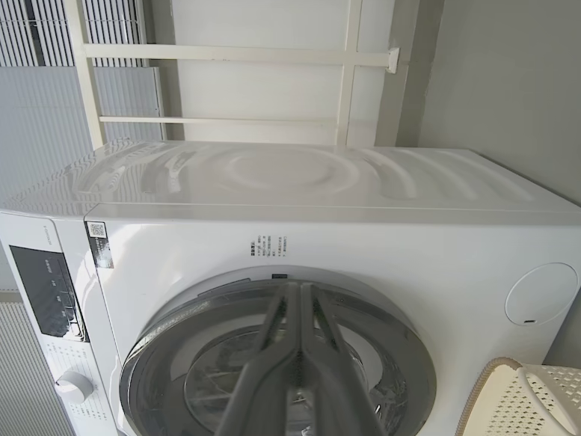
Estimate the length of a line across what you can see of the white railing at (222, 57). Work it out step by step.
Actual size ≈ 88.9 cm
Endpoints: (74, 57), (397, 57)
Apparent size = 397 - 74 = 323 px
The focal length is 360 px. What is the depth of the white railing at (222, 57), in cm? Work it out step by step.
Distance from the camera = focal length · actual size / apparent size = 360 · 88.9 / 323 = 99.1 cm
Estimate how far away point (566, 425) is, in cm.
37.7
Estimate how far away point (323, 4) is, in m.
1.020
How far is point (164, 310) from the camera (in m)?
0.471
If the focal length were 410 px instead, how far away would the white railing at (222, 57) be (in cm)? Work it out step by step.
Distance from the camera = focal length · actual size / apparent size = 410 · 88.9 / 323 = 112.8 cm
